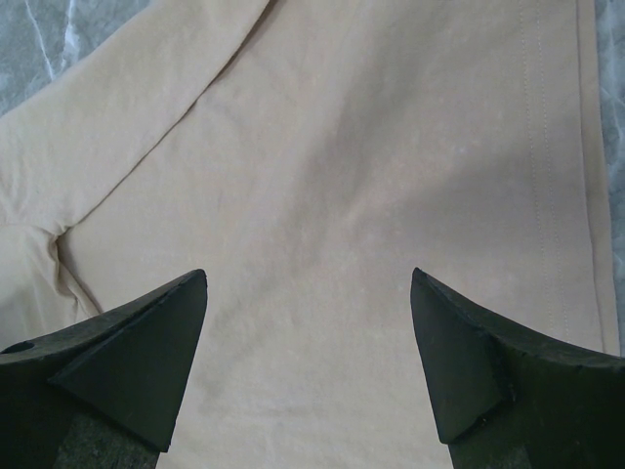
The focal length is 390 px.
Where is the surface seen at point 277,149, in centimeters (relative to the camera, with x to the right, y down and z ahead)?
(-2.5, -5.0, 23.0)

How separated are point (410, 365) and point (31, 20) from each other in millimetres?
348

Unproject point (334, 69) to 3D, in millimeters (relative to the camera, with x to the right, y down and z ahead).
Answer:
(8, -90, 211)

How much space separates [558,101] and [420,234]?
92 mm

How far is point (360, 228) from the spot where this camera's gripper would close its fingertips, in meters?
0.08

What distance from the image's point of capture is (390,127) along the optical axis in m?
0.21

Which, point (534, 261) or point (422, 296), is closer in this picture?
point (422, 296)

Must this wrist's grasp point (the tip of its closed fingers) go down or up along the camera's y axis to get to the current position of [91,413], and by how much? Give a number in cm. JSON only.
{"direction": "down", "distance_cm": 1.8}

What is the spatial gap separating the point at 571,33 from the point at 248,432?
1.003 ft

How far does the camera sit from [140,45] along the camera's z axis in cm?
24.6

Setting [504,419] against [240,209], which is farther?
[240,209]

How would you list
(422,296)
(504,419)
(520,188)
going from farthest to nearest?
(520,188) → (422,296) → (504,419)

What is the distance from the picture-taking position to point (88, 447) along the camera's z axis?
0.250ft

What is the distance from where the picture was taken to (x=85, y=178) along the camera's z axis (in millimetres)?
279

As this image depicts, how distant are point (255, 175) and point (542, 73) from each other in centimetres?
16.2

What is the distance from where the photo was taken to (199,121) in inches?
9.55

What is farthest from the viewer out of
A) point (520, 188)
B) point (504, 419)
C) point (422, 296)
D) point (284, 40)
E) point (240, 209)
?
point (240, 209)

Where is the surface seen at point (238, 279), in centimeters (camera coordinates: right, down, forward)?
(-5.4, 3.1, 25.4)

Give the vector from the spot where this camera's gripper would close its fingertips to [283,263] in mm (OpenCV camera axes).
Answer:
(-18, 1, 93)

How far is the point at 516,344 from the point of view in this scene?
77mm

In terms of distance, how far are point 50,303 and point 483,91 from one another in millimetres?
353

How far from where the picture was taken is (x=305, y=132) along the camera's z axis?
0.22 m

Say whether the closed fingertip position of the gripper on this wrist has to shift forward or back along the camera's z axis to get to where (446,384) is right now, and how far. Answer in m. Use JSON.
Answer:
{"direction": "back", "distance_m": 0.044}

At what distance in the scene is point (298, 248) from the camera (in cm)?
23.7

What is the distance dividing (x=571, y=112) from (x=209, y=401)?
11.34 inches

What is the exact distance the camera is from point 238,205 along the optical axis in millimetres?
244

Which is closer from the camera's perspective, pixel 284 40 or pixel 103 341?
pixel 103 341
